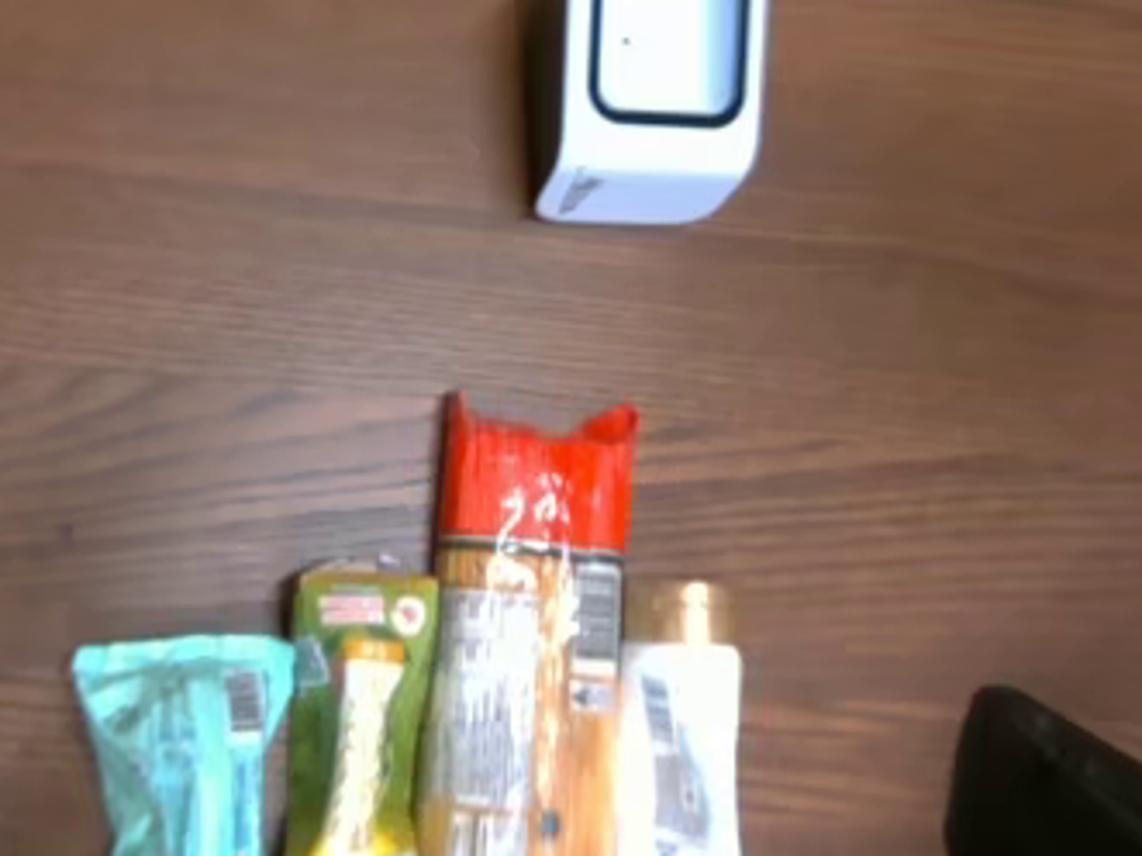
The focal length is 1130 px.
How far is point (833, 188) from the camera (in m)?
0.56
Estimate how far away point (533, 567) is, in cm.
44.6
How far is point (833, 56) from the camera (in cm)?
58.0
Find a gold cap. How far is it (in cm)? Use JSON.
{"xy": [674, 609], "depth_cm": 44.9}
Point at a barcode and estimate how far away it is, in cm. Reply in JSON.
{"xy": [598, 595], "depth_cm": 45.5}
